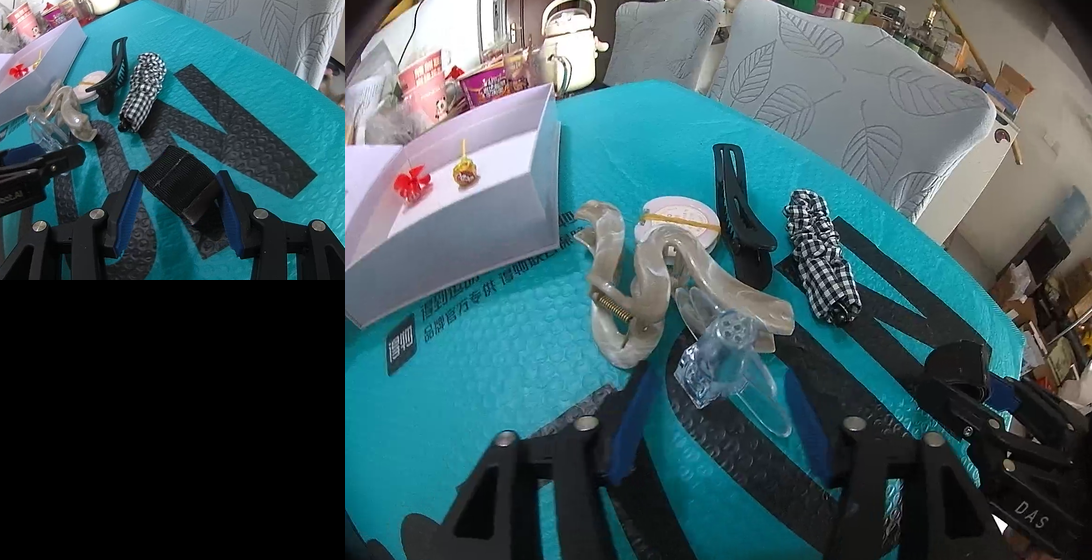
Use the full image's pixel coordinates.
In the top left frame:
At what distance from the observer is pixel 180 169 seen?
9.5cm

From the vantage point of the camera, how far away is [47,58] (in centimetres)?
25.1

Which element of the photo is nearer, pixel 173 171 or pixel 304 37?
pixel 173 171

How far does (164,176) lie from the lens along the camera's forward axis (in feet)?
0.311

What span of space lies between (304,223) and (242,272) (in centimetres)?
4.4

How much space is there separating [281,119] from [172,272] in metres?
0.130

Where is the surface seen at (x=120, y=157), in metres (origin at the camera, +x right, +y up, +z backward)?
(-0.045, -0.016, -0.170)

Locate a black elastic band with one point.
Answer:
(179, 187)

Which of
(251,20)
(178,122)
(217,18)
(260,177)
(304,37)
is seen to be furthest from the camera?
(217,18)

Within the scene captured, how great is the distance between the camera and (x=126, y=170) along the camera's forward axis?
6.33 inches

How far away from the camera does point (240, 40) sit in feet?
1.139

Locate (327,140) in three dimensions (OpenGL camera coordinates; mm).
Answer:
(107, -3, -108)

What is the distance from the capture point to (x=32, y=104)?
0.265m

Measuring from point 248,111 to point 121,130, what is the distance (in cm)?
10.8

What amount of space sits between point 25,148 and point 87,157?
7.1cm

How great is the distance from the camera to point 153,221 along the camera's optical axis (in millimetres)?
129

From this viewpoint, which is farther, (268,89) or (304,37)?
(304,37)

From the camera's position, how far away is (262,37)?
0.992ft
